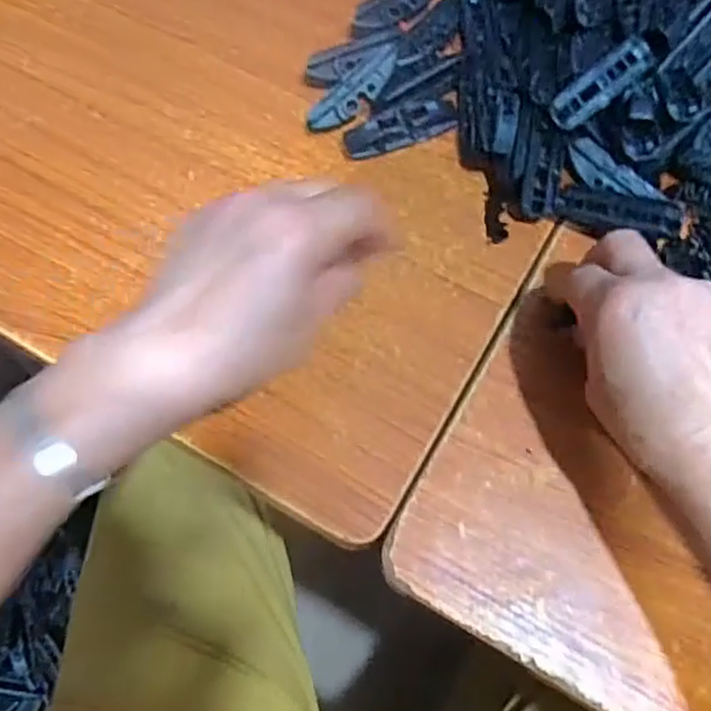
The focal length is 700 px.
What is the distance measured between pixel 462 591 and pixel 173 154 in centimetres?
31.1

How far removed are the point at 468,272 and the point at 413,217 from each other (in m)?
0.05

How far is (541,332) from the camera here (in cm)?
39.5

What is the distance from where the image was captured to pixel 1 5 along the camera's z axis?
0.49 metres

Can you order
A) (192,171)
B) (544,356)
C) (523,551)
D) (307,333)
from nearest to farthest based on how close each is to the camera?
(307,333) < (523,551) < (544,356) < (192,171)

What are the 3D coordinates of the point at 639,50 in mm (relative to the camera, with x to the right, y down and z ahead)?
(169, -181, 416)

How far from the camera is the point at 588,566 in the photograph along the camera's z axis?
0.35 meters

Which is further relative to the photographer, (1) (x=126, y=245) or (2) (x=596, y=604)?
(1) (x=126, y=245)

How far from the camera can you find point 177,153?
44.4 centimetres

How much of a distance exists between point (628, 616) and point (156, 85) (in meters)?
0.42

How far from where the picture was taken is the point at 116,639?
1.418 feet

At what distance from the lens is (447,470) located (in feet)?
1.20

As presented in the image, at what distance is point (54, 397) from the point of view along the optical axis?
0.862 ft

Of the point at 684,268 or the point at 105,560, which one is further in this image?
the point at 105,560

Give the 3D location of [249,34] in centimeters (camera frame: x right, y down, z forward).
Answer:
(-7.3, -22.0, 48.0)

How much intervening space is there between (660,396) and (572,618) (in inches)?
4.83

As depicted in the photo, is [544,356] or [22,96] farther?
[22,96]

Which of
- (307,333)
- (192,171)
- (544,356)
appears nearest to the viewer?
(307,333)

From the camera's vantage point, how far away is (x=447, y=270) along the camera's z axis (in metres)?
0.41

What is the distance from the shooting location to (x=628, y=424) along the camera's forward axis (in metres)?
0.30

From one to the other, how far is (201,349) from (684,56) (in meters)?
0.38

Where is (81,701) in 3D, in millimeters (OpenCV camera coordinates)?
(-164, 208, 420)

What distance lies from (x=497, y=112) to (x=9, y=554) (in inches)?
13.29
